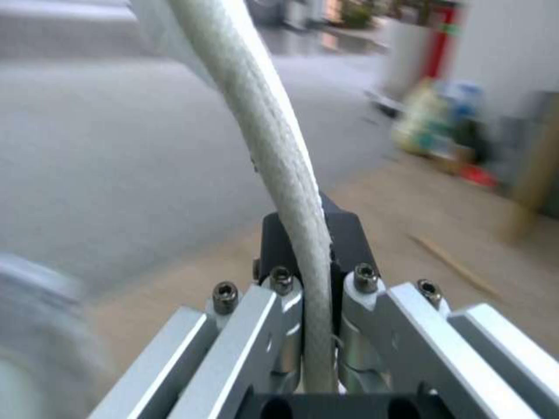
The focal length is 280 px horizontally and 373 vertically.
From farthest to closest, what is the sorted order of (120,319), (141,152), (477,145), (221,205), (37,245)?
(477,145), (141,152), (221,205), (37,245), (120,319)

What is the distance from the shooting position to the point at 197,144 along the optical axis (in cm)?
122.0

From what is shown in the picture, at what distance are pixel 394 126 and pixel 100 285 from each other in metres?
1.458

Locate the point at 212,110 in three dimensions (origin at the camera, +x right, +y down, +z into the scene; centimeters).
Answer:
(-36.9, -40.4, 155.1)

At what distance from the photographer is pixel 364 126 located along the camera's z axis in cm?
167.1

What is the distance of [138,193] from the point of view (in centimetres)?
90.7

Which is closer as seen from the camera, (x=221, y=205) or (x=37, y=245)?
(x=37, y=245)

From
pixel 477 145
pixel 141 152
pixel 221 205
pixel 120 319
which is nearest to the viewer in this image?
pixel 120 319

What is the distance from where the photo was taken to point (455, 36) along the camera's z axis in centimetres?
144.5

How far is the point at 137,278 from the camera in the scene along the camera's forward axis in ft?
2.175

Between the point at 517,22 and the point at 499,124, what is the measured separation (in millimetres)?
356

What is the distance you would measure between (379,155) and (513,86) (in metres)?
0.654

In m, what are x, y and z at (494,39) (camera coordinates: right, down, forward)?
(1.034, -0.606, 1.330)

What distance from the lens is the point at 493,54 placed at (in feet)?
4.403

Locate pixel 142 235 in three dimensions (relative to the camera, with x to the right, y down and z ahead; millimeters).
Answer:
(-380, 58, 774)

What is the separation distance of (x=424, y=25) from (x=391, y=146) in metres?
0.647

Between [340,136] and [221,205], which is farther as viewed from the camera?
[340,136]

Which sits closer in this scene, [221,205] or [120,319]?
[120,319]

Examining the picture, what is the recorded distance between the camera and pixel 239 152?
121.4cm

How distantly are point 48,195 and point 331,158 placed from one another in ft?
3.424

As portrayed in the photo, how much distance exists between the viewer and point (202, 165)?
3.582 feet

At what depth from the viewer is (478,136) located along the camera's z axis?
1411 mm

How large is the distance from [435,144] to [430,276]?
2.624ft
